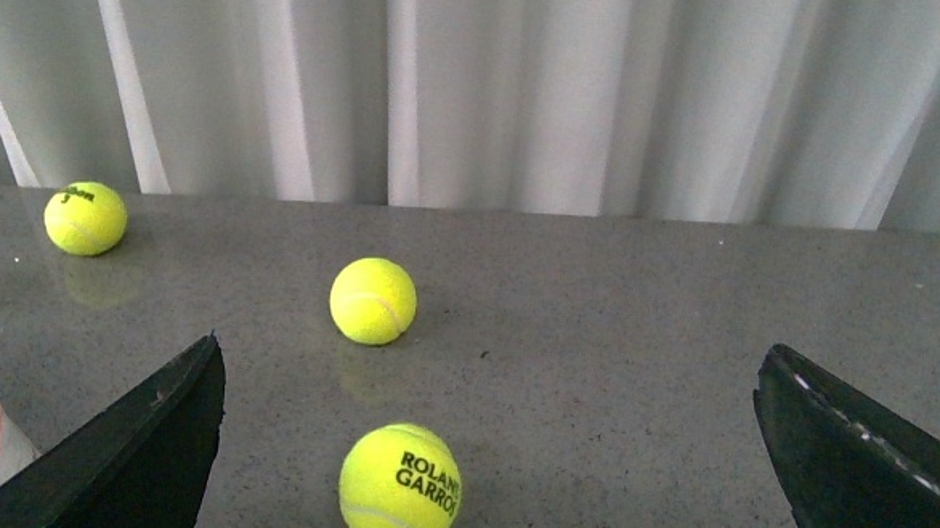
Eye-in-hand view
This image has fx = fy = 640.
**Question:** Tell me the along-axis distance from the gripper's tips to the lettered ball at (x=400, y=487). [mm]
**Answer:** Looks like 140mm.

**Question:** To center the lettered ball at (x=400, y=487) on the gripper's axis, what sideways and vertical motion is required in mm?
**Answer:** Approximately 23mm left and 219mm down.

